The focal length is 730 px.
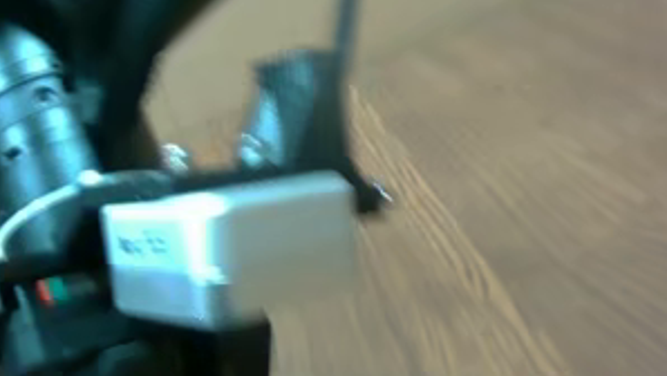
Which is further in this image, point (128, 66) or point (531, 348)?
point (531, 348)

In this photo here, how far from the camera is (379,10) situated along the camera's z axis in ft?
3.079

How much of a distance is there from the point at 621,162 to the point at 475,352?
22.4 centimetres

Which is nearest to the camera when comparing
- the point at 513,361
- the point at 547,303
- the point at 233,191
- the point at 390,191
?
the point at 233,191

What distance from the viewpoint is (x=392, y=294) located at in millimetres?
518

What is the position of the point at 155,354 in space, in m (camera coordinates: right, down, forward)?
(-0.045, 0.042, 0.177)

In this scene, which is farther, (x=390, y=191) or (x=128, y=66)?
(x=390, y=191)

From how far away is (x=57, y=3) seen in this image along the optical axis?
0.629 feet

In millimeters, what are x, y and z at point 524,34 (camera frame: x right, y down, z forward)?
(218, -178, 883)

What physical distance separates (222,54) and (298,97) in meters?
0.784

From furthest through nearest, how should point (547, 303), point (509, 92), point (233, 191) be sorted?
point (509, 92)
point (547, 303)
point (233, 191)

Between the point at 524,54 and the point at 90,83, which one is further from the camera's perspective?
the point at 524,54

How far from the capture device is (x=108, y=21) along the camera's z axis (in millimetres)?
193

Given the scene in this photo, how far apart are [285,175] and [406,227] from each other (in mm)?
446

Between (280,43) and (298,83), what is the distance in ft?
2.570

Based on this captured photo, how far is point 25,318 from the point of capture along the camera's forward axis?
0.163 m

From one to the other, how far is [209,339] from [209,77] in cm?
76.6

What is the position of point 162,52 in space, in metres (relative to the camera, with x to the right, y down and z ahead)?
(-0.049, -0.039, 0.204)

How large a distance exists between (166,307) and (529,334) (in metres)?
0.350

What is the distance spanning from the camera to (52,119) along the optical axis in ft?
0.661

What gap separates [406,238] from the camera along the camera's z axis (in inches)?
22.70

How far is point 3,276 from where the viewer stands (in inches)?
6.47

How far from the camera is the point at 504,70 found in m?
0.808
